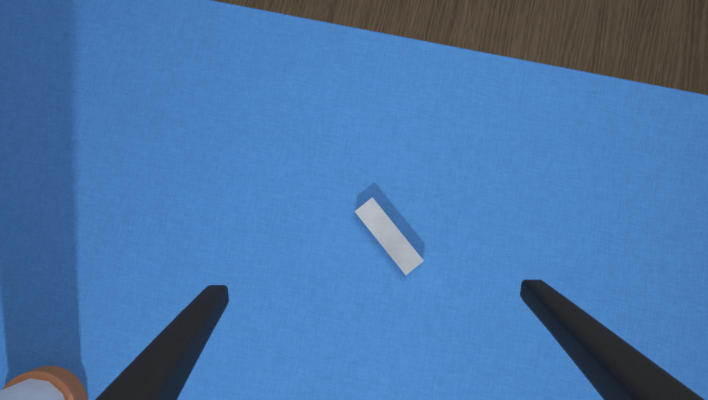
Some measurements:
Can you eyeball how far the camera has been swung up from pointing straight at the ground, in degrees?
Around 6 deg.

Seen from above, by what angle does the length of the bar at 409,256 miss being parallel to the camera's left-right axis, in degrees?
Around 51 deg.

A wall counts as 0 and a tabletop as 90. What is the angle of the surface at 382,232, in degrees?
Around 90 deg.

